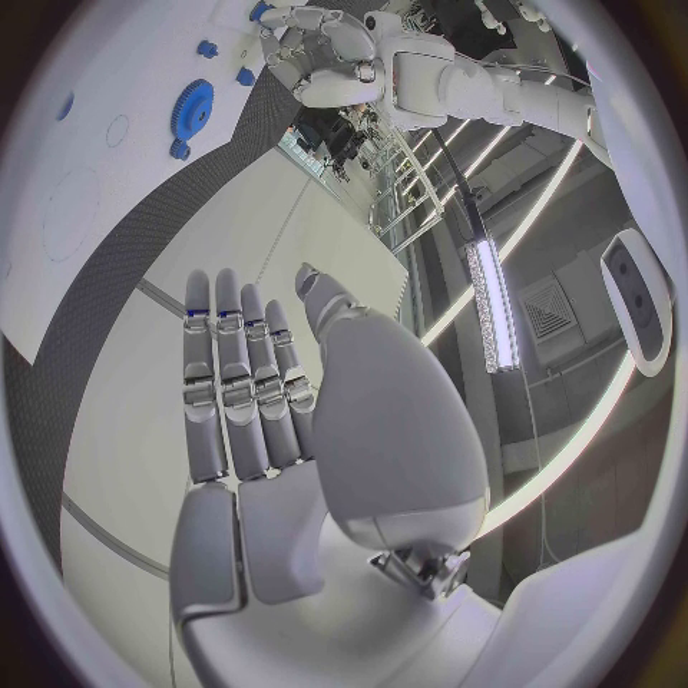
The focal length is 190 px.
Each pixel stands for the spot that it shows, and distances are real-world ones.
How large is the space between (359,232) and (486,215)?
118.05 inches

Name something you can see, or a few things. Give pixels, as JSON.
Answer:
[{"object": "gear", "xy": [191, 108]}]

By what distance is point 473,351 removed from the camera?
2324 mm

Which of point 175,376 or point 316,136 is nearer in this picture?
point 175,376

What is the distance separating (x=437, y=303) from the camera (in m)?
2.721

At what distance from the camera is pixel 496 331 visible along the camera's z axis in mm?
499

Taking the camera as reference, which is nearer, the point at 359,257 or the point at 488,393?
the point at 359,257

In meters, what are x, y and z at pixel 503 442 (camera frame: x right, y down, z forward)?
(2.065, 0.980, 1.790)

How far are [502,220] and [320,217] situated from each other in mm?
2978

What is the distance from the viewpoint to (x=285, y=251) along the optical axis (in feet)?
3.688

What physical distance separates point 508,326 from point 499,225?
299.1cm

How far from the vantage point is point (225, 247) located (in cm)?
94.8

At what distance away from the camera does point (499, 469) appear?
1729 millimetres

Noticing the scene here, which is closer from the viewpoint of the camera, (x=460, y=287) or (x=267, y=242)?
(x=267, y=242)

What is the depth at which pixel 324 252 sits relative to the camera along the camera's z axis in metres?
1.228

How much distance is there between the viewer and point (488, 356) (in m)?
0.513

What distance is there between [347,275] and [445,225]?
2.498m

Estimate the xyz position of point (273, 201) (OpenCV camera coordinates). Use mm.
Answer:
(-408, -716, 1051)
